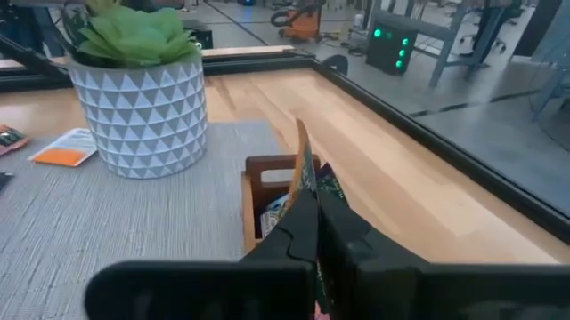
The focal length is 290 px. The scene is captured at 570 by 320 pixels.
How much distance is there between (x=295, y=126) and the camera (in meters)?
0.45

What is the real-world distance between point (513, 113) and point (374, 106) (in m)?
2.83

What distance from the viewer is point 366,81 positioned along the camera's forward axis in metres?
3.02

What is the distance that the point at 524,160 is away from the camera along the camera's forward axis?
1981 millimetres

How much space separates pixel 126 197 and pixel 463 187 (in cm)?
39.0

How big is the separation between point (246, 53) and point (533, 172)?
2.13 meters

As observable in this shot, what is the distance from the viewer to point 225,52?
0.69 m

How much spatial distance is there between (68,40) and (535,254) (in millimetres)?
480

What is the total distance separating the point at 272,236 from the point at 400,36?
11.606ft

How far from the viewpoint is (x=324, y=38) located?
4.22m

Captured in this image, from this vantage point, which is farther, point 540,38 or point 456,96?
point 540,38

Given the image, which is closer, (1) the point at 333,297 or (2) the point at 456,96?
(1) the point at 333,297

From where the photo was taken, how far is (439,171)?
37.9cm

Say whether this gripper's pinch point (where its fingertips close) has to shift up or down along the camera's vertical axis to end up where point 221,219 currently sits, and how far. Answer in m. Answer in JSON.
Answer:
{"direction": "down", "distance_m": 0.041}

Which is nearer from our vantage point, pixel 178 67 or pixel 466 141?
pixel 178 67

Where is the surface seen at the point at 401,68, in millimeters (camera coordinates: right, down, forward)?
(1318, -1026, 3243)

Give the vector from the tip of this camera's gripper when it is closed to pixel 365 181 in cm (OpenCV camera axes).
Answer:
(8.8, 0.9, 24.1)

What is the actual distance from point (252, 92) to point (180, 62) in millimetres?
280

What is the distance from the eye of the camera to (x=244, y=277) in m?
0.03

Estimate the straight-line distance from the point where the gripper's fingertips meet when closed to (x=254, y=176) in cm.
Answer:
16.3

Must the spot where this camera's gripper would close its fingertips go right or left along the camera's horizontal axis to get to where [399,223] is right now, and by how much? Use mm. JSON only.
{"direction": "right", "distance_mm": 109}

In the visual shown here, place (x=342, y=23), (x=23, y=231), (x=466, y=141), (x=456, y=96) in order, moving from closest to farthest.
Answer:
(x=23, y=231) → (x=466, y=141) → (x=456, y=96) → (x=342, y=23)

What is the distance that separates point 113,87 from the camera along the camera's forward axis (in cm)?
25.7

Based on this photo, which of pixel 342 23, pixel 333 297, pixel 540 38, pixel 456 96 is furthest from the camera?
pixel 342 23

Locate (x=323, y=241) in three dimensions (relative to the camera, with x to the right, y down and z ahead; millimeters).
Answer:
(12, 25, 86)

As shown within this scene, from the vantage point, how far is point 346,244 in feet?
0.22

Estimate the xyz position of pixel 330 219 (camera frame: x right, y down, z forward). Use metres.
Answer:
(0.013, 0.017, 0.081)
